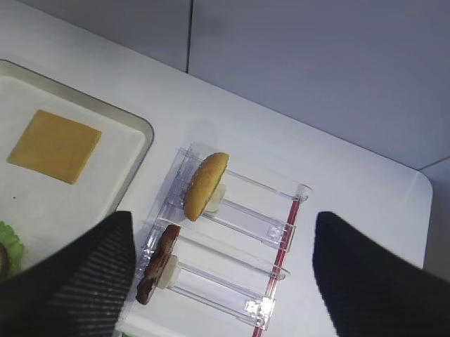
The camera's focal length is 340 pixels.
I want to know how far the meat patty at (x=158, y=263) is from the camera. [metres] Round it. 0.35 m from the camera.
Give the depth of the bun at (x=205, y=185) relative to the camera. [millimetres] 390 mm or so.
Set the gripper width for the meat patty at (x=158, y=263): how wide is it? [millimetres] Roughly 18 mm.
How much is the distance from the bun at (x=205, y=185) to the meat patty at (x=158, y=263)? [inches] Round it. Just about 4 in.
